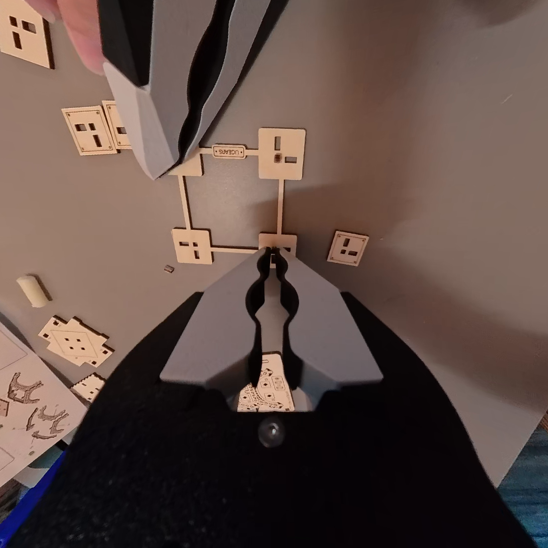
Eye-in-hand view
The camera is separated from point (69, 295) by 18.9 centimeters.
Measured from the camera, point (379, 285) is 17.2 centimeters away.
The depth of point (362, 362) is 6.9 centimeters.
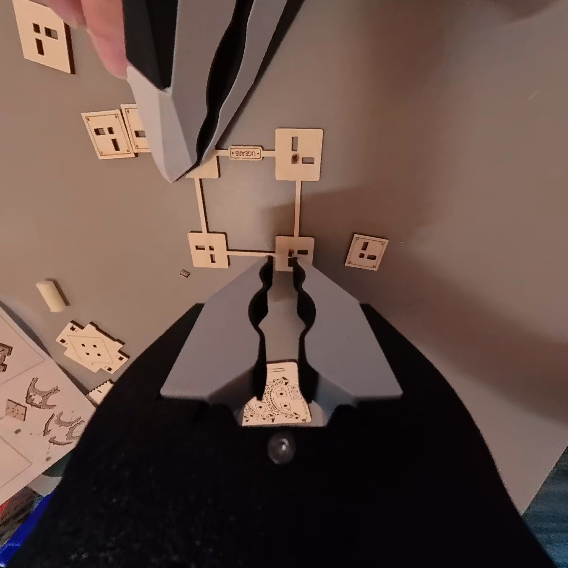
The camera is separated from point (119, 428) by 5.7 centimeters.
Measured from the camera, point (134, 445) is 5.4 centimeters away.
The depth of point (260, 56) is 10.3 centimeters.
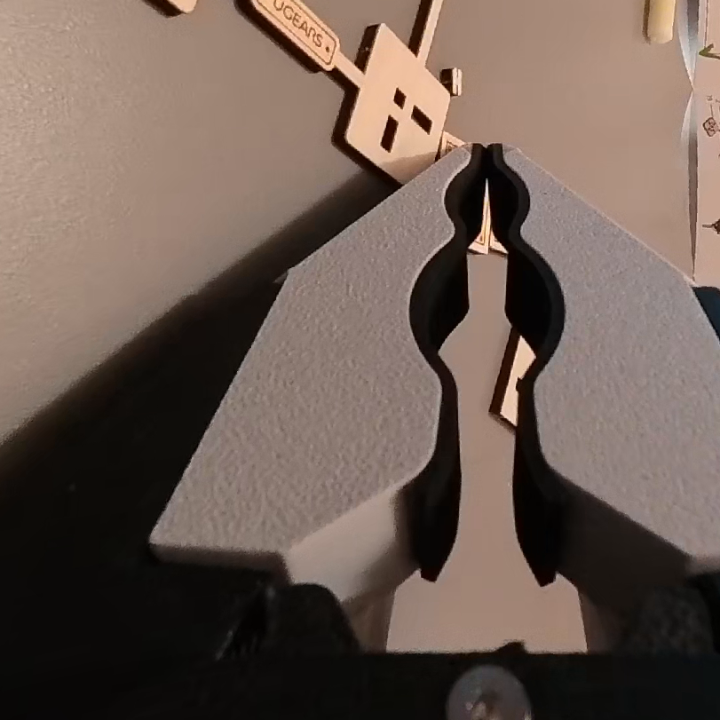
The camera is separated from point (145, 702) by 6.0 centimeters.
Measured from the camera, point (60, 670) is 6.7 centimeters away.
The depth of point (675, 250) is 27.5 centimeters.
